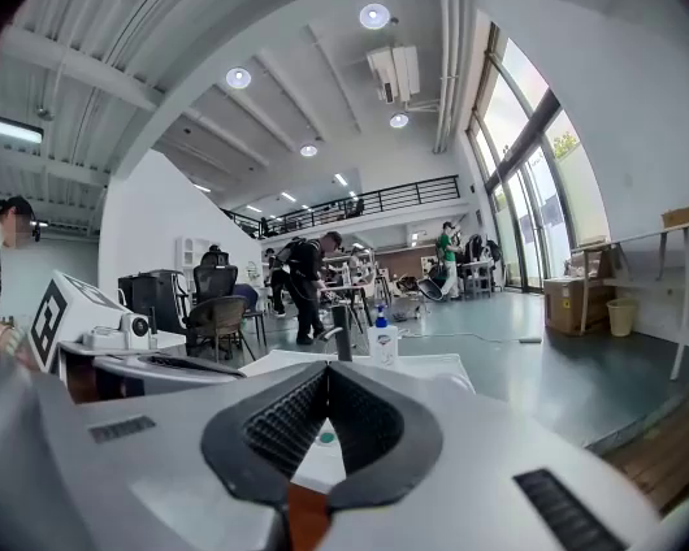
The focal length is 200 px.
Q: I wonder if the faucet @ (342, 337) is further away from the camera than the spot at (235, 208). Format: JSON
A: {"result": false}
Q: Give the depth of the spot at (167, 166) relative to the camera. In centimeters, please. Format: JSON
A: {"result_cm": 266.2}
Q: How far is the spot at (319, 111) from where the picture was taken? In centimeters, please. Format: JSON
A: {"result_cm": 462.9}
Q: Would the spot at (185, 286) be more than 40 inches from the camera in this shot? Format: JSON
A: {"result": true}
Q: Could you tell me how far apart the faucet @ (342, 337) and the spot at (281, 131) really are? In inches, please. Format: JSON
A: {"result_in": 268.4}
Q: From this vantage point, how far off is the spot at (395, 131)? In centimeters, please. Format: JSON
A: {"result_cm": 551.0}
